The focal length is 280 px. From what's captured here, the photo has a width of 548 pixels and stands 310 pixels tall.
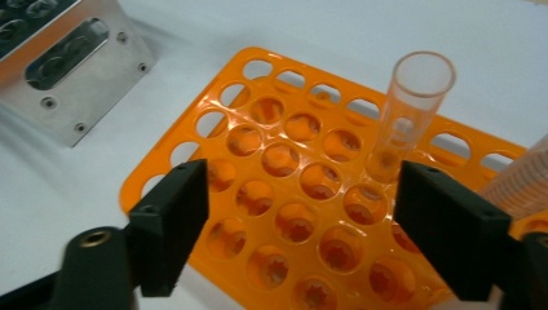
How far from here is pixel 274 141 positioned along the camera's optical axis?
0.144 m

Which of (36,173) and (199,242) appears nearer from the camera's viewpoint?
(199,242)

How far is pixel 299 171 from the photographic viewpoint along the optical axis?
13.5cm

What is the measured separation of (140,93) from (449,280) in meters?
0.245

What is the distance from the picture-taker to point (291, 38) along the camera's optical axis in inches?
9.69

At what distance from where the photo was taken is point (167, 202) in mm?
67

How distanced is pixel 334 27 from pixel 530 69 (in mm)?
147

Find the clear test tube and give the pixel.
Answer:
(414, 116)

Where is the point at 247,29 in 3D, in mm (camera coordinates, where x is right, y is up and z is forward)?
(-24, 116, 258)

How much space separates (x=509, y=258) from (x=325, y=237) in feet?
0.228

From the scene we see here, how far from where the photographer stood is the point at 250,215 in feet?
0.426

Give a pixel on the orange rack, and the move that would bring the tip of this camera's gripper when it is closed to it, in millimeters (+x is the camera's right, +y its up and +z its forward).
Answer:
(194, 129), offset (-52, 20, 41)

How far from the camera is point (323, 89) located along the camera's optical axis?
162 mm

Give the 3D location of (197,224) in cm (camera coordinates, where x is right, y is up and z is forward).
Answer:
(-2.3, -2.1, 8.5)

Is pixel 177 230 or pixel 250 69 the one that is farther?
pixel 250 69

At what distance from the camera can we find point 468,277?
6.2 centimetres

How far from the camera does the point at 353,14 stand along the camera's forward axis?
250 mm

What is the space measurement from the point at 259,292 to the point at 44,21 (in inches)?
8.08

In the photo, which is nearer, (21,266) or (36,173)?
(21,266)
